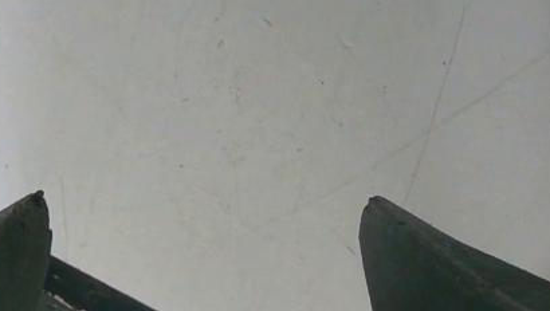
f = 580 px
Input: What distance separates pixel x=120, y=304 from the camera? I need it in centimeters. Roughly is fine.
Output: About 48 centimeters from the camera.
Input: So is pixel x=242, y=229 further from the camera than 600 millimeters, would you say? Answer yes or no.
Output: No
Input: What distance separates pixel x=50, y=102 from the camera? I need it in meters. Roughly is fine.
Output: Roughly 0.46 meters from the viewpoint.
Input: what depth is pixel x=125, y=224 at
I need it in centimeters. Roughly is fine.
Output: I'd estimate 46 centimeters.
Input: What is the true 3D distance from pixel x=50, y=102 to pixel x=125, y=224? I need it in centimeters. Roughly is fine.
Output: roughly 12 centimeters
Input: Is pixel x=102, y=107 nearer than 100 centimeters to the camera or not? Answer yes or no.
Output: Yes
